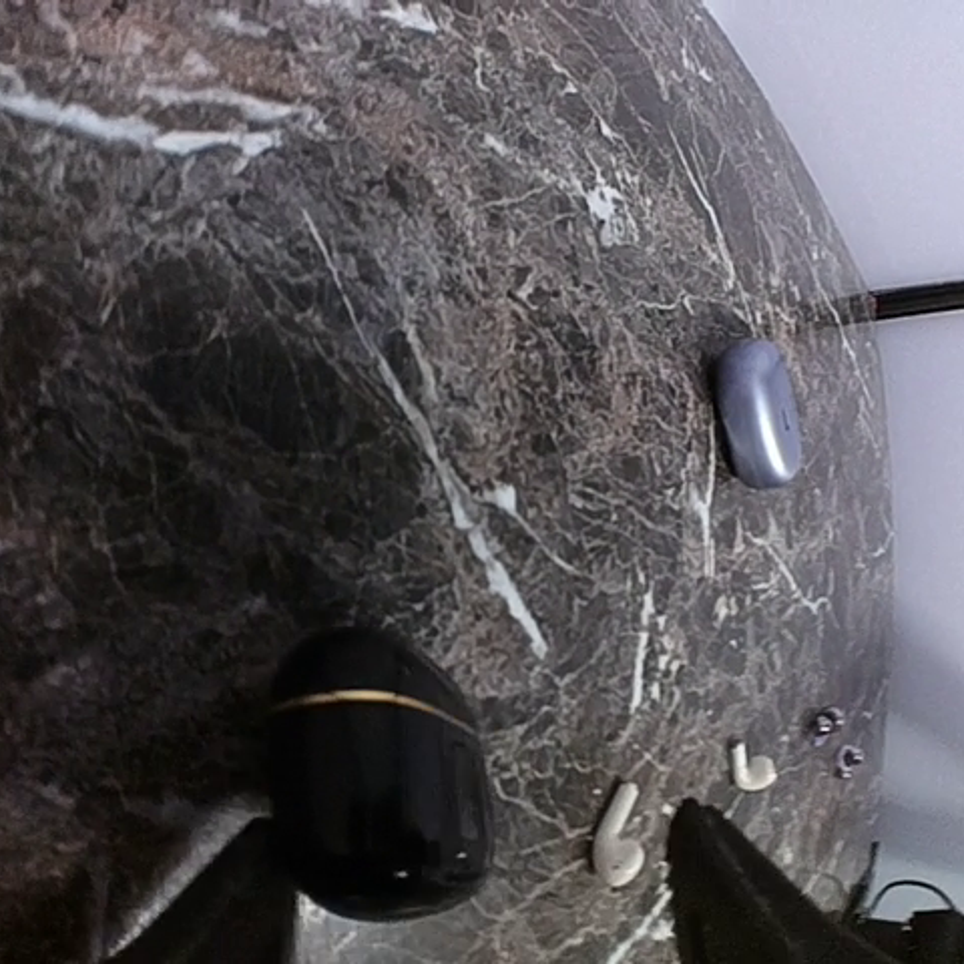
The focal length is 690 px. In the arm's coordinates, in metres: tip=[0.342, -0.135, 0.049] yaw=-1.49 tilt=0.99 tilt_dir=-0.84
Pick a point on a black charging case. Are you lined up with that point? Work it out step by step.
Black charging case: at (376, 774)
Going straight down, the gripper lands at: (470, 845)
Offset right in the picture ≈ -0.012 m
Offset up in the picture ≈ 0.013 m
Picture right, in the arm's axes = (cos(yaw), sin(yaw)) = (cos(-1.49), sin(-1.49)) = (0.081, -0.997)
Picture up, in the arm's axes = (-sin(yaw), cos(yaw)) = (0.997, 0.081)
Move = offset right × picture right + offset up × picture up = -0.012 × (0.081, -0.997) + 0.013 × (0.997, 0.081) = (0.012, 0.013) m
Target = tip + move = (0.342, -0.135) + (0.012, 0.013) = (0.354, -0.122) m
Length of the move = √(0.012² + 0.013²) = 0.018 m
Lined up (within 0.02 m)? 0.018 < 0.02, so yes
